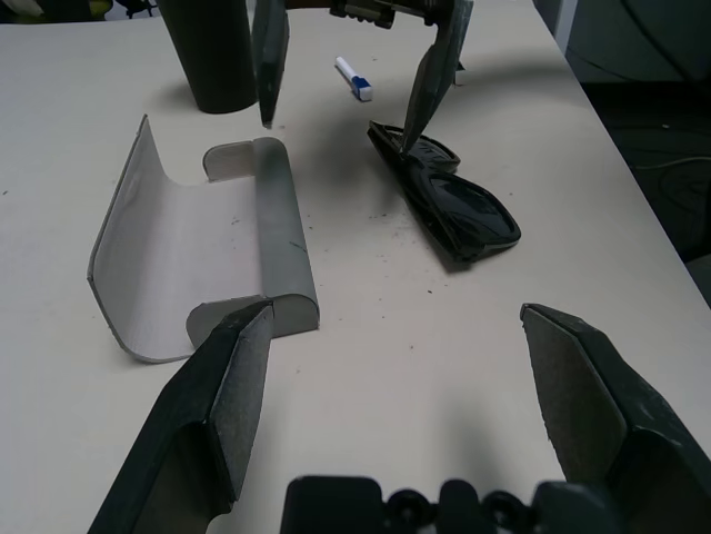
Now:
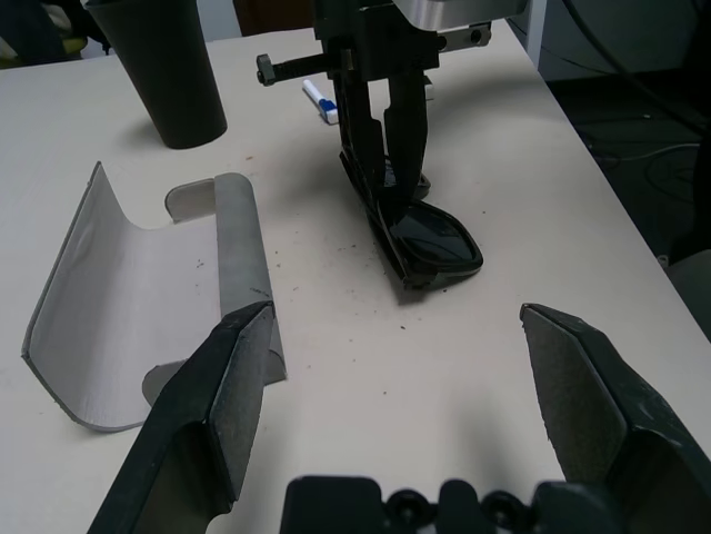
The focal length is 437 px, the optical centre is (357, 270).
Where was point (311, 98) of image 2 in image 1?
[344, 75]
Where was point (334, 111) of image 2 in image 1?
[368, 89]
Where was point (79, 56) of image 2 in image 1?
[103, 17]
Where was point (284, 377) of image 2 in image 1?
[317, 327]
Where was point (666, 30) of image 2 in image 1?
[694, 40]
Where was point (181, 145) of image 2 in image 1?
[214, 110]
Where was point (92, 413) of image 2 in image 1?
[137, 344]
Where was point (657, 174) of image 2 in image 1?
[670, 184]
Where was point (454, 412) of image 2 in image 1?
[476, 367]
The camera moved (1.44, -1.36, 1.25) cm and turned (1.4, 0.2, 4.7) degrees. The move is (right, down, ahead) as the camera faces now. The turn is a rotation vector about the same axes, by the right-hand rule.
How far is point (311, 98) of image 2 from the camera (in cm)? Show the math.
In image 1: (344, 75)
Lens distortion: small
Corrected for the turn = (344, 75) rotated by (-1.4, -0.2, -4.7) degrees = (327, 89)
Shift in x = 327 - 311 = 16 px
Pixels from centre = 327 - 357 = -30 px
Depth = (focal length * move right - pixels from centre * move ahead) / shift = (437 * 1.44 - (-30) * 1.25) / 16 = (629.28 - (-37.5)) / 16 = 666.78 / 16 = 41.7 cm
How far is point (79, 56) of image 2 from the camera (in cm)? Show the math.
In image 1: (103, 17)
Lens distortion: small
Corrected for the turn = (103, 17) rotated by (-1.4, -0.2, -4.7) degrees = (85, 52)
Shift in x = 85 - 79 = 6 px, too small to triangulate
Estimated depth: about 147.9 cm
